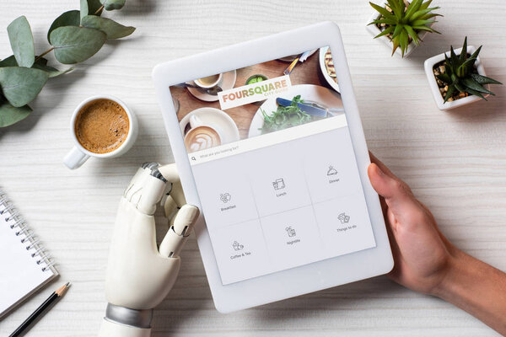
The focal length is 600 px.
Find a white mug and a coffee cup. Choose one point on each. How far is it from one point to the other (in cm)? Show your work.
White mug: at (86, 154), depth: about 60.8 cm
Coffee cup: at (100, 130), depth: about 61.1 cm
Gap in the image plane: about 2.8 cm
Depth gap = 61.1 - 60.8 = 0.3 cm
Distance = sqrt(gap in the image plane^2 + depth gap^2) = sqrt(2.8^2 + 0.3^2) = 2.8 cm
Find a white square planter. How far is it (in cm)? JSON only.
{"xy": [436, 88], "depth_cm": 61.9}
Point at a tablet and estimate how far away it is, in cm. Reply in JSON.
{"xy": [274, 166], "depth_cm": 55.5}
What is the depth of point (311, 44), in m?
0.55
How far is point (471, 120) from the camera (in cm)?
64.2
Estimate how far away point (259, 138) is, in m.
0.55
